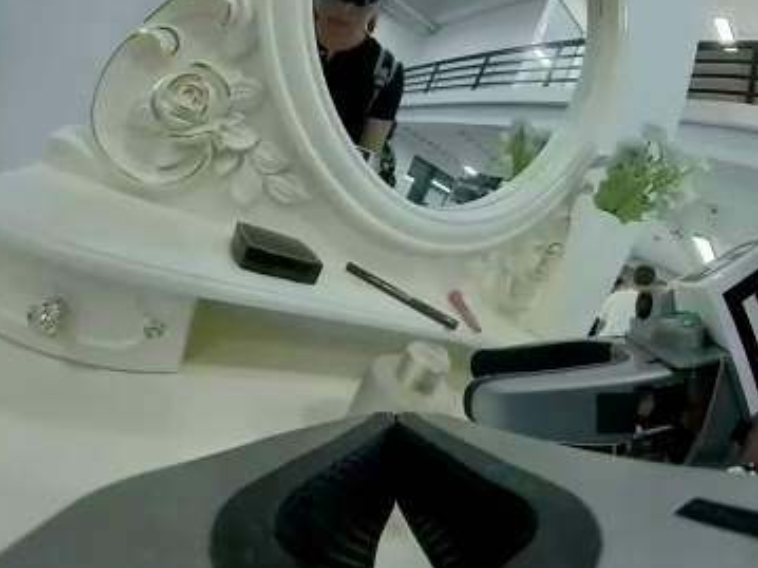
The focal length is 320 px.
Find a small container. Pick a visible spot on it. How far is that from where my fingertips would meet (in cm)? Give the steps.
Where the fingertips would meet: at (407, 405), depth ≈ 11.0 cm
Small container: at (406, 381), depth ≈ 19.6 cm
Forward = object depth - fingertip depth = 19.6 - 11.0 = 8.6 cm
Right of the fingertips ≈ 0.5 cm
Down from the fingertips ≈ 2.5 cm
Straight-line distance = √(forward² + right² + down²) = √(8.6² + 0.5² + 2.5²) = 9.0 cm
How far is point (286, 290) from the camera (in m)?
0.219
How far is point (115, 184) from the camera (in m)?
0.224
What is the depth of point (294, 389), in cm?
25.7
